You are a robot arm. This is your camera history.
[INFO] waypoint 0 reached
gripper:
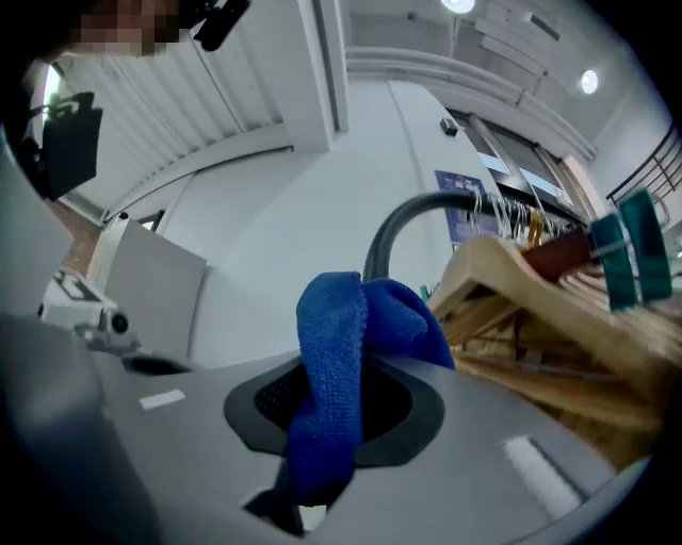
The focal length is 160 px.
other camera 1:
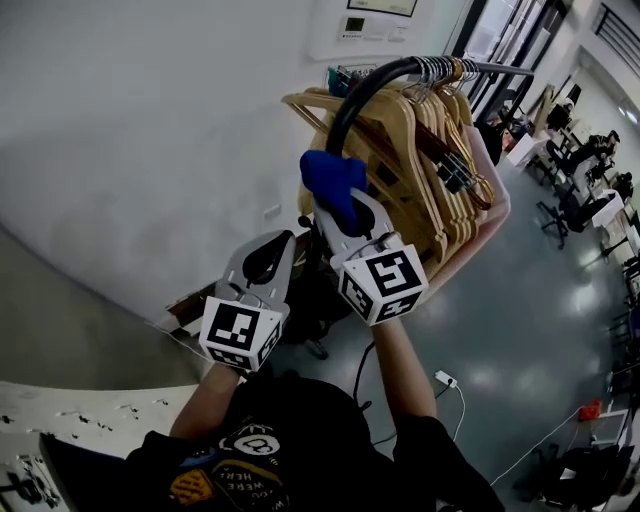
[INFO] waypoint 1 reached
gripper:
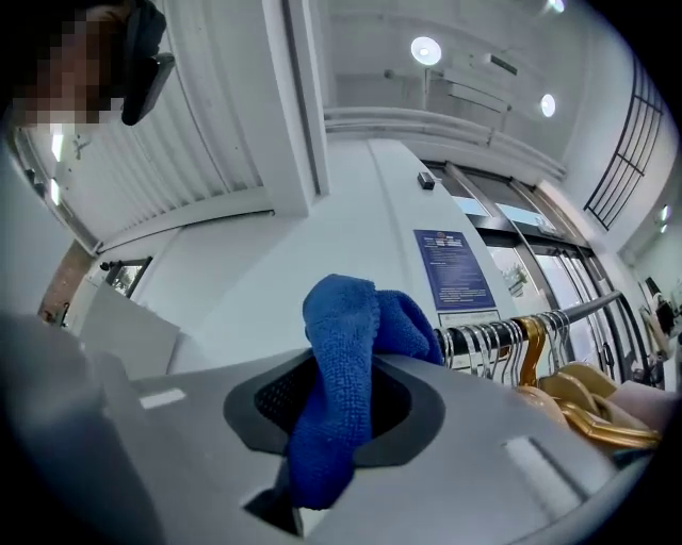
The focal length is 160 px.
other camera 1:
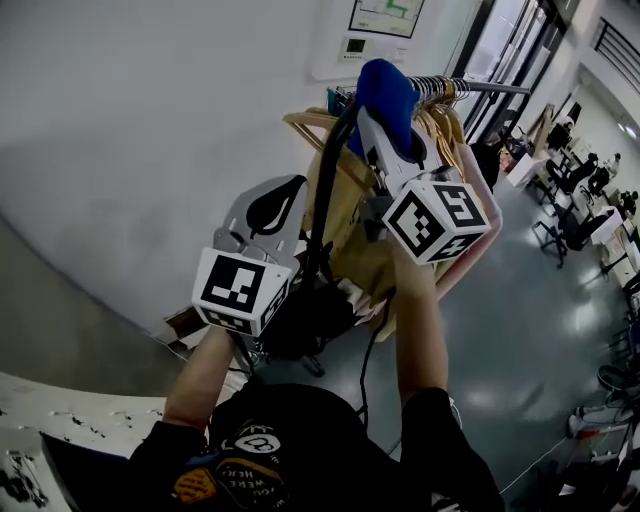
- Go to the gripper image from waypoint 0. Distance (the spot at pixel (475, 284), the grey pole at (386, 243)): 10.7 centimetres
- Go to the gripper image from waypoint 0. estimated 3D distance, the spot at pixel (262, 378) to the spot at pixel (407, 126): 149.0 centimetres
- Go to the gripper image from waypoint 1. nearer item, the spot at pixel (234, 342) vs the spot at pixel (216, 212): the spot at pixel (234, 342)
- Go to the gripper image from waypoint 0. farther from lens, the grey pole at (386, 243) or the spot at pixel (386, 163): the spot at pixel (386, 163)
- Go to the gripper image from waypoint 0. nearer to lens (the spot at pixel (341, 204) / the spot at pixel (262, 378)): the spot at pixel (262, 378)
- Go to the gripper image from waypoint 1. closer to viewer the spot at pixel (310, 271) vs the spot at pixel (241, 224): the spot at pixel (310, 271)
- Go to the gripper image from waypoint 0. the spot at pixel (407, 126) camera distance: 90.1 centimetres
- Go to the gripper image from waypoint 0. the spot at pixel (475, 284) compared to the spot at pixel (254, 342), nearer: the spot at pixel (475, 284)
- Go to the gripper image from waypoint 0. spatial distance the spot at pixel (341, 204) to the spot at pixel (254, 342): 69.6 centimetres
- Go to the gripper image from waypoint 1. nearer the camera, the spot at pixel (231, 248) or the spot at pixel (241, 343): the spot at pixel (241, 343)
